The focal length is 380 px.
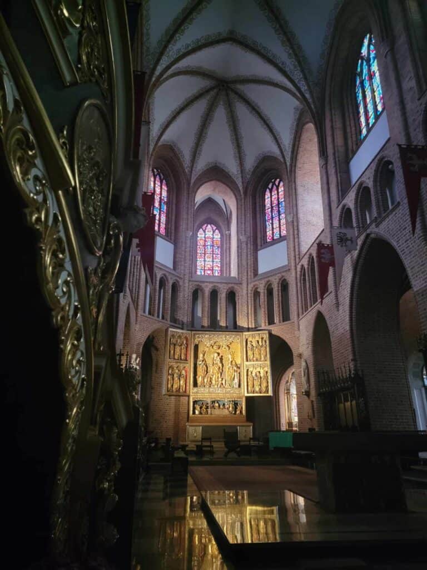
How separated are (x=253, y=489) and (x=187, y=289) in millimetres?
14411

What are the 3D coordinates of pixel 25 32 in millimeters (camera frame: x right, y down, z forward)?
(-498, -670, 1020)

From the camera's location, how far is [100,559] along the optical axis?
1688 millimetres

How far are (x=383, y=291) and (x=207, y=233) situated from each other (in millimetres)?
15710

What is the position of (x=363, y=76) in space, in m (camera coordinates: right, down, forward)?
(5.19, -7.22, 13.30)

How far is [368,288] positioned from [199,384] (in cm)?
957

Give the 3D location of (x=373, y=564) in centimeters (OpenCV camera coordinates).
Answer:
(133, 232, 319)

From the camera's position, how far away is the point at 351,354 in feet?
38.0

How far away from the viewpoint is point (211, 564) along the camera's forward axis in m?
3.21

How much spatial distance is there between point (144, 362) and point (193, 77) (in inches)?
573

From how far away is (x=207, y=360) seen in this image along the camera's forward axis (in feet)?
60.9

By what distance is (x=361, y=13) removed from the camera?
504 inches

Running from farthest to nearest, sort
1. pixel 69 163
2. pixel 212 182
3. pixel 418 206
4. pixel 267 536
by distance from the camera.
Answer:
pixel 212 182, pixel 418 206, pixel 267 536, pixel 69 163

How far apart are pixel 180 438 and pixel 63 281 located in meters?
17.7

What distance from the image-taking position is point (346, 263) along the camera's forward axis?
12.4 m

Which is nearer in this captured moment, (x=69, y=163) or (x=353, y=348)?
(x=69, y=163)

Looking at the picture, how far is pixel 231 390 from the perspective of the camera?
59.3ft

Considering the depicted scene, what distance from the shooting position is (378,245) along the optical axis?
1116cm

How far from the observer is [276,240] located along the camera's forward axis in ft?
67.5

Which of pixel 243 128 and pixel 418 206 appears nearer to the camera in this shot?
pixel 418 206

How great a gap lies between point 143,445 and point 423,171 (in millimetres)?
9437

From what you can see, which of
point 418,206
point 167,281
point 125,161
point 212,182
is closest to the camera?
point 125,161

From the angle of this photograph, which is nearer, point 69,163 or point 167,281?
point 69,163
